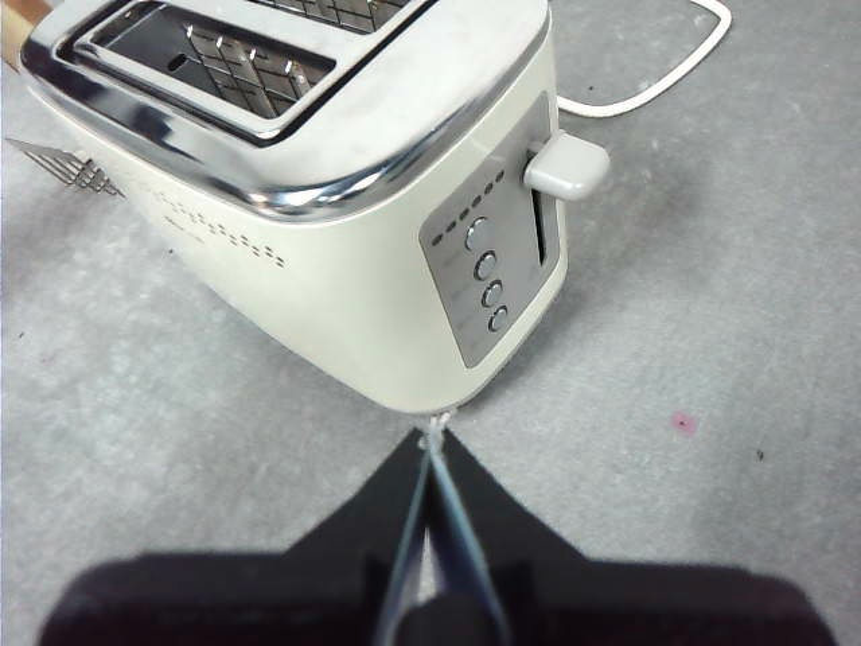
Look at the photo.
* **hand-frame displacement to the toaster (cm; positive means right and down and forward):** (-2.6, -4.7, 8.9)
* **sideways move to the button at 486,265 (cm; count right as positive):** 2.0
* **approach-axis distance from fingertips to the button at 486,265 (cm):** 13.8
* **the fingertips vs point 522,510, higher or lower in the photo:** higher
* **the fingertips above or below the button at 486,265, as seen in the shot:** below
